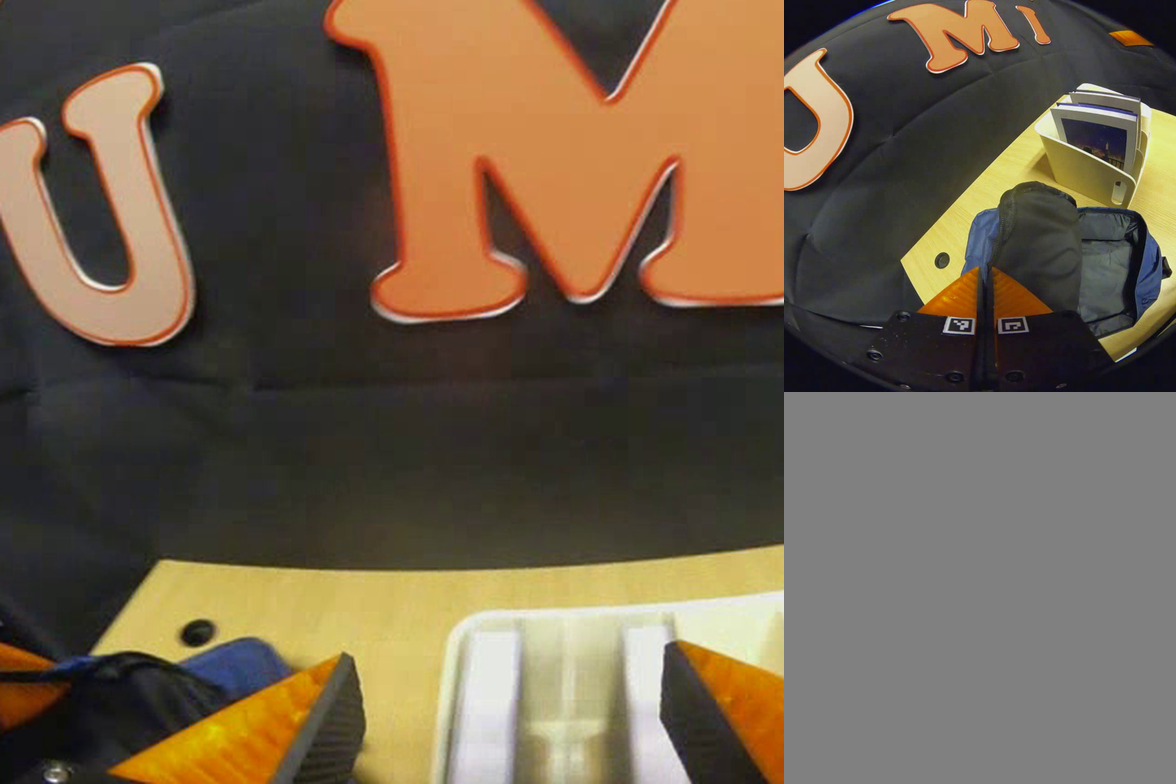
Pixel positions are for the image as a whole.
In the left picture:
Question: From the camera's point of view, how much farther is point (186,301) than point (721,97)? Round it. Write numbers in words.
Answer: eight inches

Question: What is the distance between the camera and point (635,225)? Round it. Write numbers in words.
Answer: fifteen inches

Question: Would you say point (675,319) is behind point (90,532), depth-wise, from the camera's view? Return a boolean.
Answer: false

Question: depth from camera for point (321,569)
Round it. Write numbers in words.
Answer: twenty-nine inches

Question: Not the pixel distance, the real one: how far is point (635,225) from point (186,301)? Round it. Write numbers in words.
Answer: fifteen inches

Question: Now find how far point (721,97) is from point (90,532). Round it. Write numbers in words.
Answer: thirty-five inches

